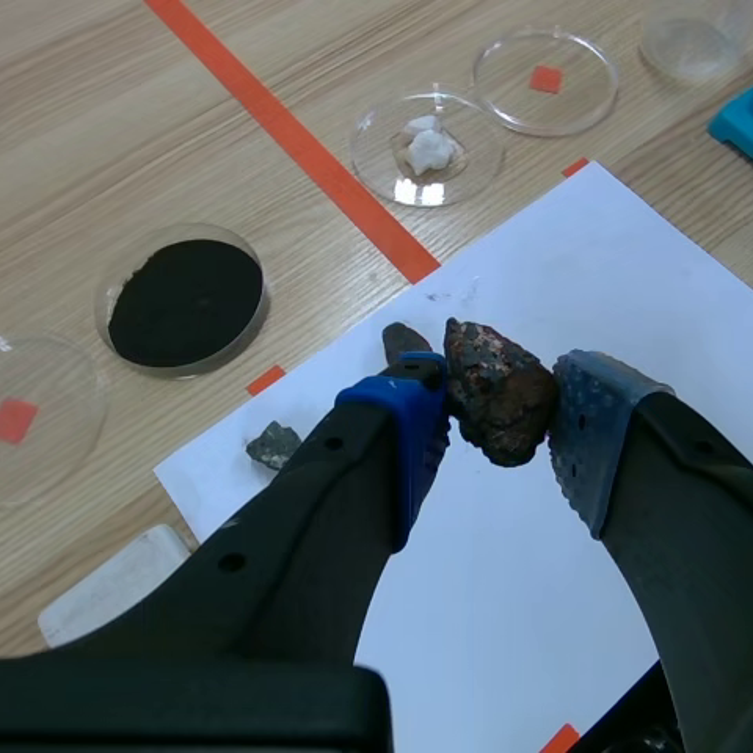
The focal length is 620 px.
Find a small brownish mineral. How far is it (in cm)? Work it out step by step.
Pixel: (499, 388)
Edge pixels: (448, 366), (546, 430)
Size in pixels = √((546 - 448)² + (430 - 366)²) = 117 px
Actual size ≈ 2.6 cm
Distance = focal length × actual size / size in pixels = 620 × 2.6 / 117 = 13.8 cm
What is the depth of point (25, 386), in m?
0.31
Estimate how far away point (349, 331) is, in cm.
31.8
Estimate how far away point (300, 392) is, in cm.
30.4
